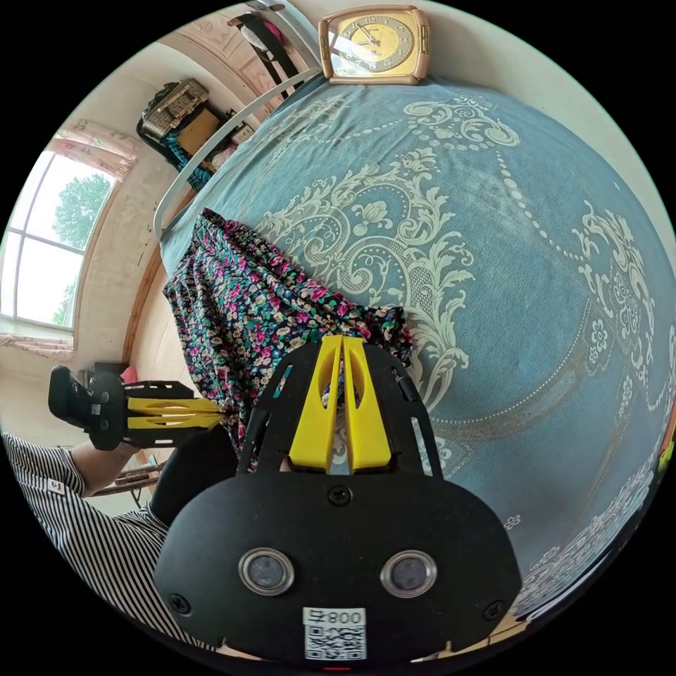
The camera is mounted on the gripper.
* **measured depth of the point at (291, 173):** 31cm
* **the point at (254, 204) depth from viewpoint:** 34cm
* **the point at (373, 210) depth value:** 24cm
